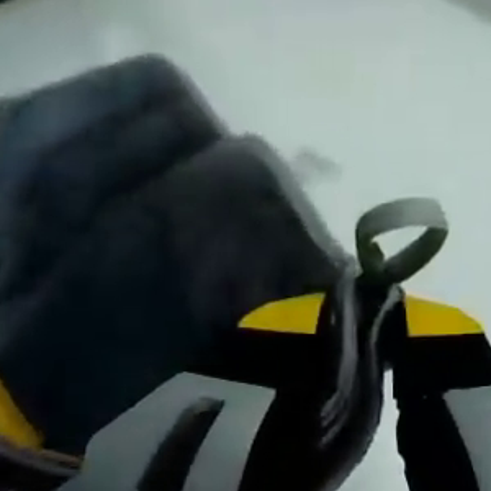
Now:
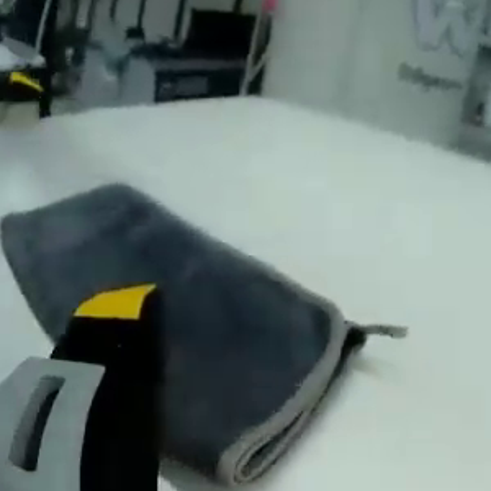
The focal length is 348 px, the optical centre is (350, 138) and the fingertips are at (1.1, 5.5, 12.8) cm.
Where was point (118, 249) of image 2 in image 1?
[100, 154]
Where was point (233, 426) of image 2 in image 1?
out of view
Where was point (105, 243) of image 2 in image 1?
[87, 144]
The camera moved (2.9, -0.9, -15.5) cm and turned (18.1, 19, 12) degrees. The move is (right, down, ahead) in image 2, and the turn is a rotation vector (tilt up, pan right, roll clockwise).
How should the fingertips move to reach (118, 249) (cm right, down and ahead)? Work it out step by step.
Same point in image 1: (100, 154)
Lens distortion: large, but it has little effect on this depth
Corrected for the turn = (100, 154) rotated by (-18.1, -19, -12) degrees = (-165, 405)
Parallax in x = -165 − 118 = -283 px
Pixels from centre = -165 − 350 = -515 px
Depth = (focal length × move right − pixels from centre × move ahead) / parallax = (348 × 2.9 − (-515) × (-15.5)) / (-283) = (1009.2 − 7982.5) / (-283) = -6973.3 / (-283) = 24.6 cm
Right of the camera ≈ -20.5 cm
Down from the camera ≈ 9.8 cm
From the fingertips = (right, down, depth) − fingertips = (-20.5, 9.8, 24.6) − (1.1, 5.5, 12.8) = (-21.6, 4.3, 11.8) cm
If I closed now, would that point be between the fingertips? no
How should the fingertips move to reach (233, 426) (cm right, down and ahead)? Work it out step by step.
Same point in image 1: out of view, so can't triangulate
Estimated depth ≈ 12.4 cm
Right of the camera ≈ -6.0 cm
Down from the camera ≈ 14.7 cm
From the fingertips = (right, down, depth) − fingertips = (-6.0, 14.7, 12.4) − (1.1, 5.5, 12.8) = (-7.1, 9.2, -0.4) cm
If I closed now, would that point be between the fingertips? no
